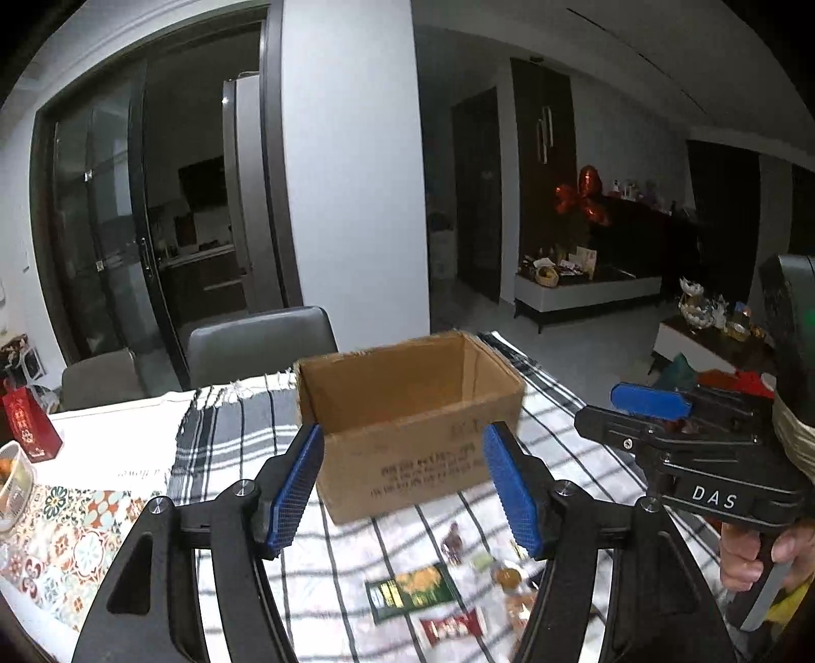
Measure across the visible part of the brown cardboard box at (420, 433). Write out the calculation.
Real span ≈ 19.9 cm
Edges: (399, 343), (435, 497)
Span in pixels = √((435 - 399)² + (497 - 343)²) = 158 px
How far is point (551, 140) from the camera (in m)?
1.915
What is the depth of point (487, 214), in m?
2.742
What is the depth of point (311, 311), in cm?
69.5
